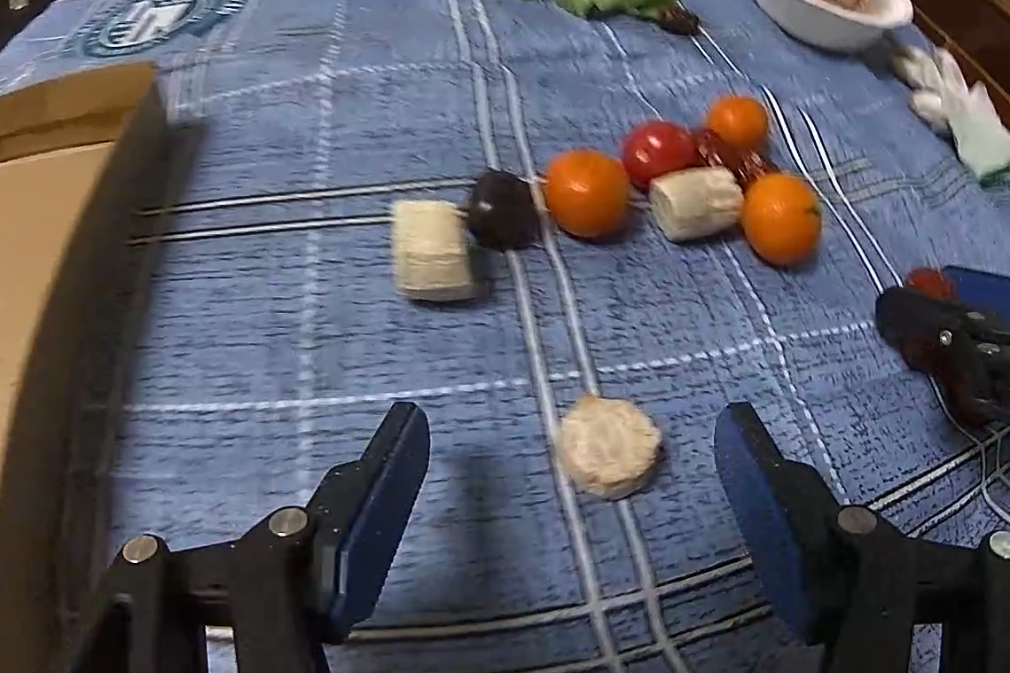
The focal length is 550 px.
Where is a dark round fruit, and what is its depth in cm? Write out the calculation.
Pixel: (504, 221)
Edge pixels: (503, 171), (503, 250)
Size in pixels = 250 - 171 = 79 px
Physical size ~ 2.8 cm
Distance from the camera = focal length * physical size / size in pixels = 550 * 2.8 / 79 = 19.5 cm
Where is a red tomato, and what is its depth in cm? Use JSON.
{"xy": [656, 149], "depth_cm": 21.0}
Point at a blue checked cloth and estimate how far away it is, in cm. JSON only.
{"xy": [573, 657], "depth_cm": 10.9}
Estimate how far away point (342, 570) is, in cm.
6.9
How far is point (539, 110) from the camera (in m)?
0.243
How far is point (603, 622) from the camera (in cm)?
11.7
